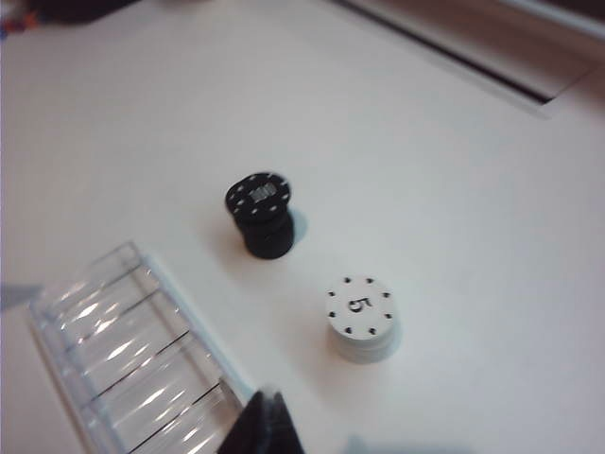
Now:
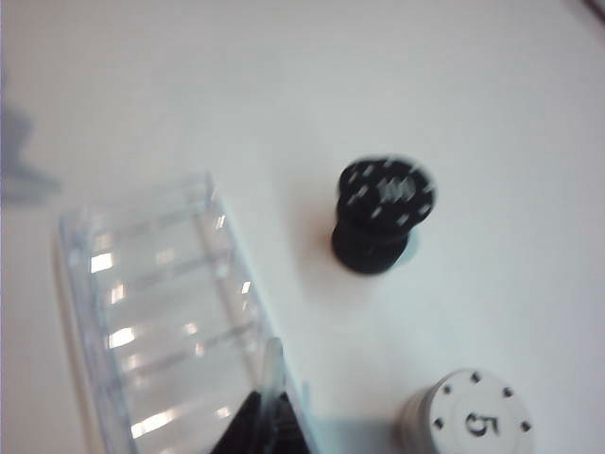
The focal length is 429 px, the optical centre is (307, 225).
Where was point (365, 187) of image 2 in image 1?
[242, 199]
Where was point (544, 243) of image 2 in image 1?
[391, 189]
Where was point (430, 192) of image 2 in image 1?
[286, 184]
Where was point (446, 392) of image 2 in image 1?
[331, 295]
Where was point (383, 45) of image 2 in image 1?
[238, 97]
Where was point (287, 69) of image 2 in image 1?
[172, 140]
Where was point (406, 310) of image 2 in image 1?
[311, 270]
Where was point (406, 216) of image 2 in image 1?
[276, 204]
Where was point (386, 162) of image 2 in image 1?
[250, 177]
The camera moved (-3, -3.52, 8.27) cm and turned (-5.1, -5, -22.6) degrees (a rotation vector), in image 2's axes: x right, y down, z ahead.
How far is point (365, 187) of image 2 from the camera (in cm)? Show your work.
Match in image 1: (242, 199)
Lens distortion: small
With the camera's turn undone = (242, 199) rotated by (5.1, 5, 22.6) degrees = (301, 146)
Shift in x = 301 - 365 = -64 px
Pixels from centre = 301 - 307 = -6 px
Depth = (focal length * move right - pixels from centre * move ahead) / shift = (429 * (-3) - (-6) * 8.27) / (-64) = (-1287 - (-49.62)) / (-64) = -1237.38 / (-64) = 19.3 cm
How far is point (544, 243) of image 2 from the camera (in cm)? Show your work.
Match in image 1: (391, 189)
Lens distortion: small
With the camera's turn undone = (391, 189) rotated by (5.1, 5, 22.6) degrees = (446, 194)
Shift in x = 446 - 544 = -98 px
Pixels from centre = 446 - 307 = 139 px
Depth = (focal length * move right - pixels from centre * move ahead) / shift = (429 * (-3) - 139 * 8.27) / (-98) = (-1287 - 1149.53) / (-98) = -2436.53 / (-98) = 24.9 cm
